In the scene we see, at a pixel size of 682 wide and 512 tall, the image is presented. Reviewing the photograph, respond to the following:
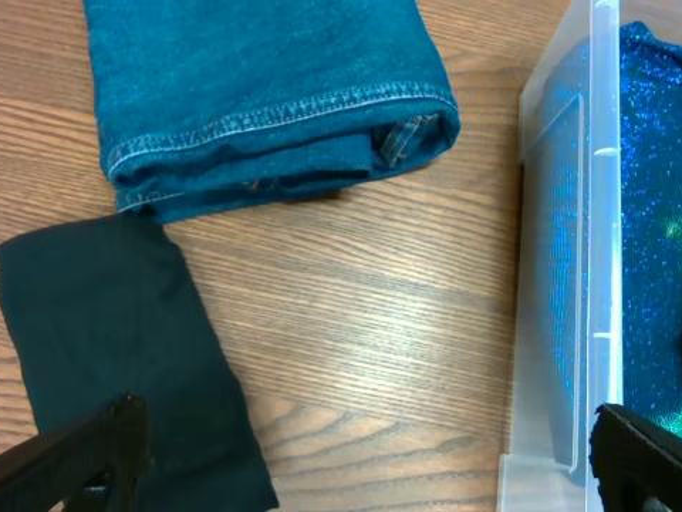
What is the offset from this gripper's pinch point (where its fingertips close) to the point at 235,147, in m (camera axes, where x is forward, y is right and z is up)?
(0.157, -0.061, 0.092)

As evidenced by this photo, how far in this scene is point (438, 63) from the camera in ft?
0.914

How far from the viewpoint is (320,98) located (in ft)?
0.844

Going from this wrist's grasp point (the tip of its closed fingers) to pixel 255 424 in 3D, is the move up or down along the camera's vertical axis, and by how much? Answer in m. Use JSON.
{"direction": "down", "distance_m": 0.069}

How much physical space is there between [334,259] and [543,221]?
134 mm

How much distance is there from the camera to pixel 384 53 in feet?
0.873

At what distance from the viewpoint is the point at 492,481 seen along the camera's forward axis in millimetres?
282

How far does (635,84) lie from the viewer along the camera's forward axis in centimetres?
27.5

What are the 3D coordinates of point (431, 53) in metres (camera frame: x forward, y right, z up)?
(0.277, 0.055, 0.123)

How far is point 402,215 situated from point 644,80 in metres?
0.174

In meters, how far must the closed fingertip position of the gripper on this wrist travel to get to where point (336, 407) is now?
0.202

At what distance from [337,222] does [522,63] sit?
0.658 ft

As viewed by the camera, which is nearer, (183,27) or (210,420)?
(210,420)

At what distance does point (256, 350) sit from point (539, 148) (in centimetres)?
22.3

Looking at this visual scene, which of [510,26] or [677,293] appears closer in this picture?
[677,293]

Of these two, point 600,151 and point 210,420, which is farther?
point 210,420

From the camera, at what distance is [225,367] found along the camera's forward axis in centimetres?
27.0

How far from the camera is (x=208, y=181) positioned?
26.8 centimetres

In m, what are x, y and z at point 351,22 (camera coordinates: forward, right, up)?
(0.274, 0.007, 0.139)

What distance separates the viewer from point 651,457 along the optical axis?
0.072 metres

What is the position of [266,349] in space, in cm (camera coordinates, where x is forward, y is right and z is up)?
(29.4, -4.7, -5.9)

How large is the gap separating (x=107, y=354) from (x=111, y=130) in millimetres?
121

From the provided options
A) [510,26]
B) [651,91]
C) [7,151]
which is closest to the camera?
[651,91]

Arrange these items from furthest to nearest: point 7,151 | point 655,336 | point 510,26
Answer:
point 510,26, point 7,151, point 655,336

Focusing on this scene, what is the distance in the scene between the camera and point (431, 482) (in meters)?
0.280

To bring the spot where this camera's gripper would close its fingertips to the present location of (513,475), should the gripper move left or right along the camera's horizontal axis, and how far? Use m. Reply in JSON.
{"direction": "right", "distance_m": 0.098}

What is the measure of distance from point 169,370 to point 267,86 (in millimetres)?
168
